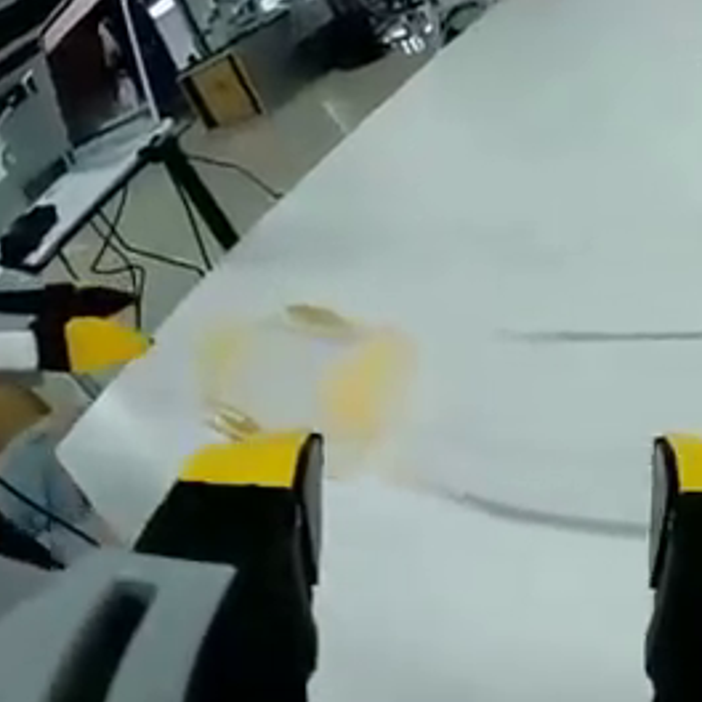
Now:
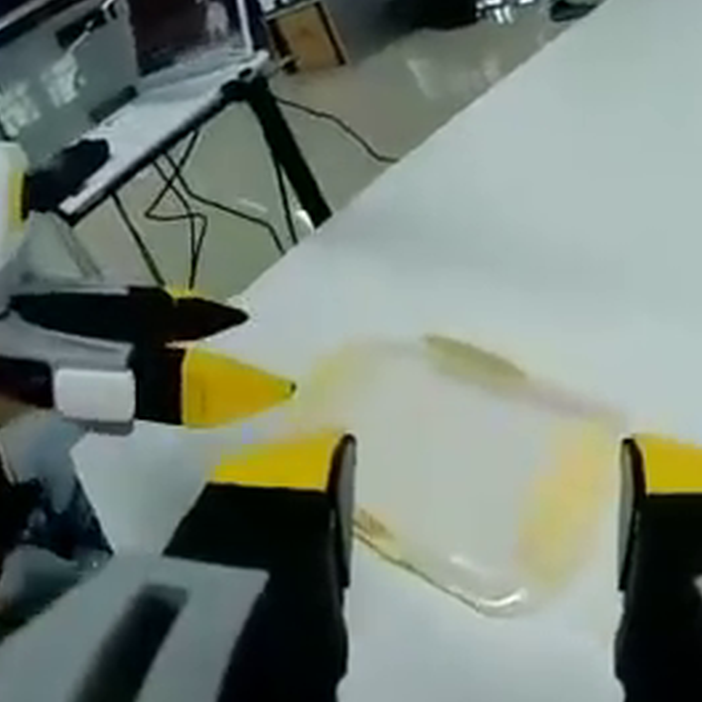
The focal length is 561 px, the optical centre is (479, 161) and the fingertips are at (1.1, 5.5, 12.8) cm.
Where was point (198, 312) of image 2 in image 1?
[96, 297]
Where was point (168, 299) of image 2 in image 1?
[73, 288]
